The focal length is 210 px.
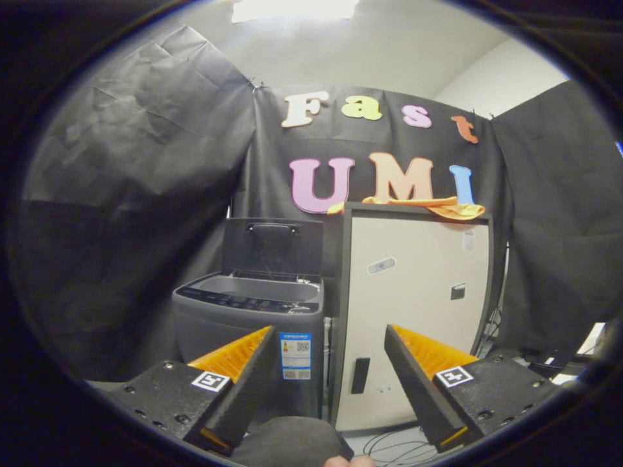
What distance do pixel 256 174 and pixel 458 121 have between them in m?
1.313

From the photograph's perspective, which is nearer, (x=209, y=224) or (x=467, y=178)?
(x=209, y=224)

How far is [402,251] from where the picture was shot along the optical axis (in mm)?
379

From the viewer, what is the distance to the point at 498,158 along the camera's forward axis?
0.892 m

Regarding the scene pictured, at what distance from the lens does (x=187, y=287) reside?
1.496 ft

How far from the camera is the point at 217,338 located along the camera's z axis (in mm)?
347

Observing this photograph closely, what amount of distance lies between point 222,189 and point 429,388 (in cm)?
88.9

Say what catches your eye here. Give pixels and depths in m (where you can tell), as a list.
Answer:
- dark sleeve (294, 441)
- dark grey top-loading washing machine (252, 318): 0.353 m

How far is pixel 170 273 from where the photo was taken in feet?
1.854

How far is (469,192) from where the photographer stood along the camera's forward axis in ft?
2.858

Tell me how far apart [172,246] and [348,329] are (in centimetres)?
57.7

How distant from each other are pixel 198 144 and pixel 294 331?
73.8 centimetres

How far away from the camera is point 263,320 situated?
0.352m

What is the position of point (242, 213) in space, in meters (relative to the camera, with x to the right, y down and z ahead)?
(-0.297, -0.098, 0.876)

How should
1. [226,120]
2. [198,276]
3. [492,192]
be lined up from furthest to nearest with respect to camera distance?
[492,192], [226,120], [198,276]

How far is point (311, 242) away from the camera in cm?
68.2

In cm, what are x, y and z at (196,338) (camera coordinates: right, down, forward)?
(-25.5, 25.0, 35.2)

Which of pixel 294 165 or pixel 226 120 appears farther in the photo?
pixel 294 165
